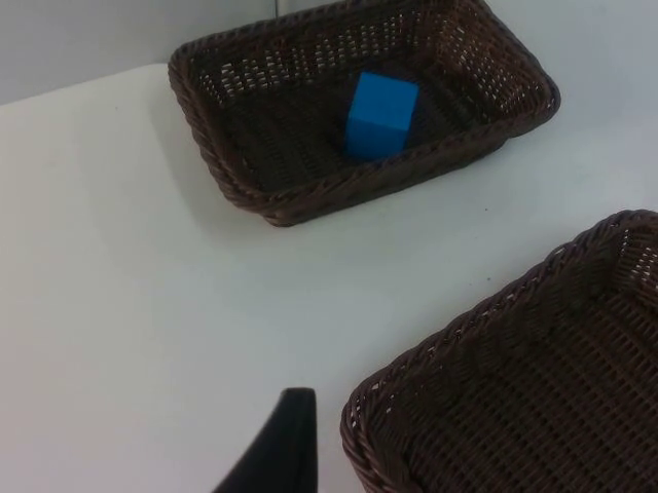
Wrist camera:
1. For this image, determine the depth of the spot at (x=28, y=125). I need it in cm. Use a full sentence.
The estimated depth of the spot at (x=28, y=125) from the camera is 57.5 centimetres.
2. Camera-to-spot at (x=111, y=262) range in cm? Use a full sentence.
From where the picture was taken, the spot at (x=111, y=262) is about 50.2 centimetres away.
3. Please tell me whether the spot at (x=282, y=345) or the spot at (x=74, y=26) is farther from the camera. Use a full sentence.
When the spot at (x=282, y=345) and the spot at (x=74, y=26) are compared by camera distance, the farther is the spot at (x=74, y=26).
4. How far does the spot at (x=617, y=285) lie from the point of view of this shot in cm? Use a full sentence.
Looking through the camera, the spot at (x=617, y=285) is about 48.8 centimetres away.
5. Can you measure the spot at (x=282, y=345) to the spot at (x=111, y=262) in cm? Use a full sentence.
Between the spot at (x=282, y=345) and the spot at (x=111, y=262), the distance is 15.4 centimetres.
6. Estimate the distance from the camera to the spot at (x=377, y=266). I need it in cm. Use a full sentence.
From the look of it, the spot at (x=377, y=266) is 50.9 centimetres from the camera.
